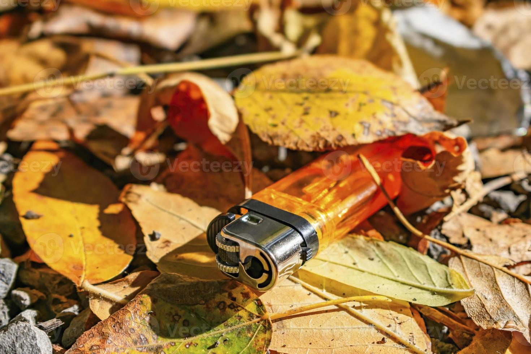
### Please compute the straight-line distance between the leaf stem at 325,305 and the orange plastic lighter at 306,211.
I get 2.4 cm.

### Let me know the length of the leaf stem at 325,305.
3.1 cm, roughly.

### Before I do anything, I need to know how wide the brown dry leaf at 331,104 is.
It measures about 2.7 cm.

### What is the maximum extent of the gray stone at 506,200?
1.0 cm.

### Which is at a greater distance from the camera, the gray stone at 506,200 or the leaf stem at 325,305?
The gray stone is the more distant one.

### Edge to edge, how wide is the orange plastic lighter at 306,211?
Best guess: 2.0 cm.

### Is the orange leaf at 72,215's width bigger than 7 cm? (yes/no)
No

